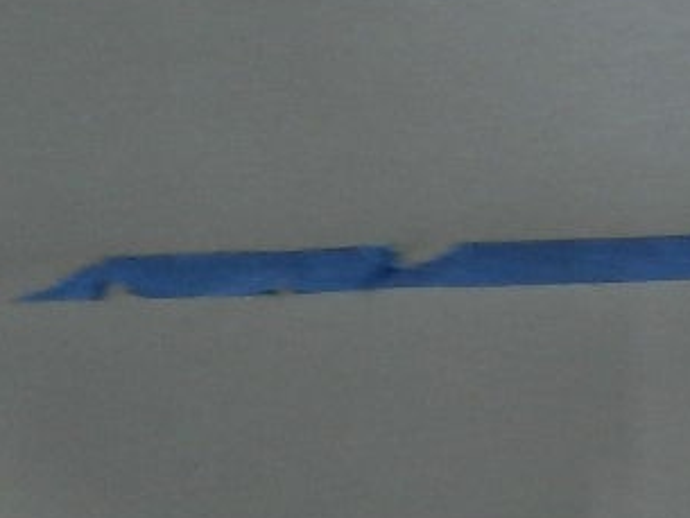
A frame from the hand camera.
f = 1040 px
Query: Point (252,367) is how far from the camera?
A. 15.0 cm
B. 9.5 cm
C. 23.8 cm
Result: C
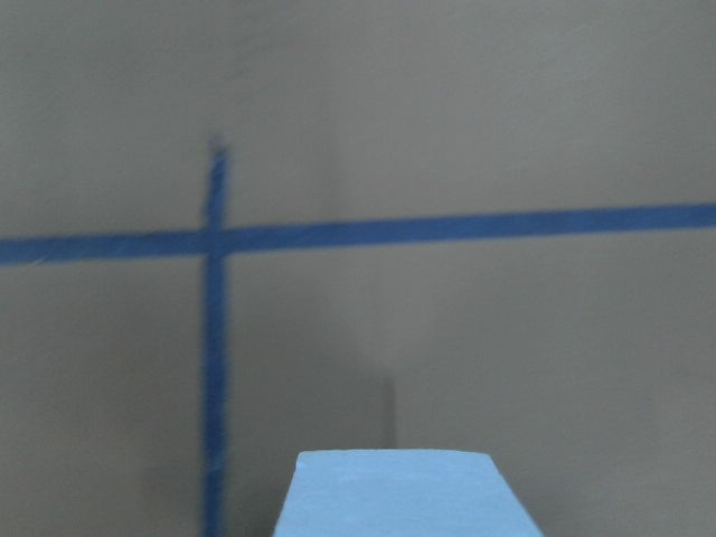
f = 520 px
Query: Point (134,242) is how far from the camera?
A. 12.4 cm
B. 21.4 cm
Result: B
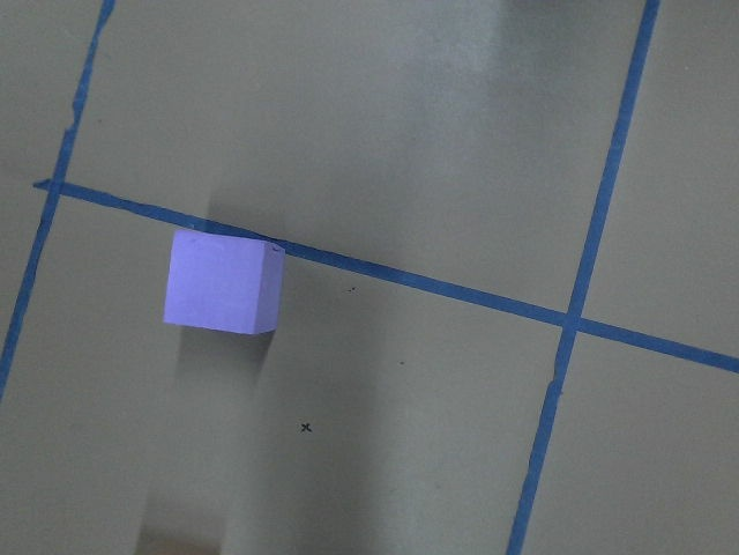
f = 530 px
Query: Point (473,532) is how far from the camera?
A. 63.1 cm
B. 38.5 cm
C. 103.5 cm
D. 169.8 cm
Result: B
